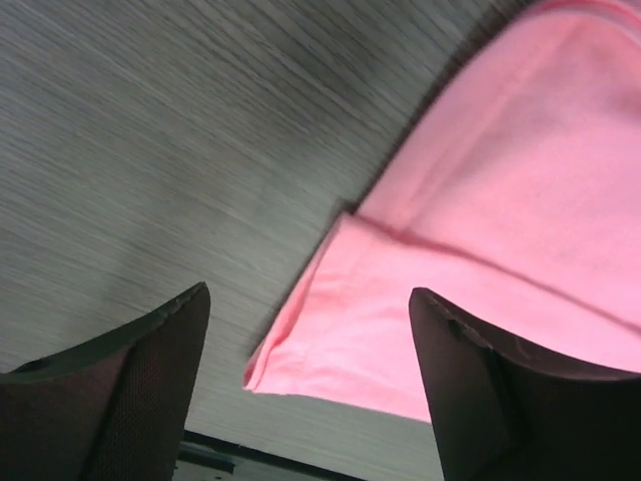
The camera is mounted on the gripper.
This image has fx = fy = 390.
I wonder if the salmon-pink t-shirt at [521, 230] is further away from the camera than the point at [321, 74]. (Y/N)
Y
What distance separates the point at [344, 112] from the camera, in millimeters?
141 mm
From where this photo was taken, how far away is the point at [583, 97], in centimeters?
13.8 cm
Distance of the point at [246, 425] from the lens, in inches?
11.7 in
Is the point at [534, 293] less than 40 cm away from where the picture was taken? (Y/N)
Y
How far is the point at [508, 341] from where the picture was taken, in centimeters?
9.0 cm
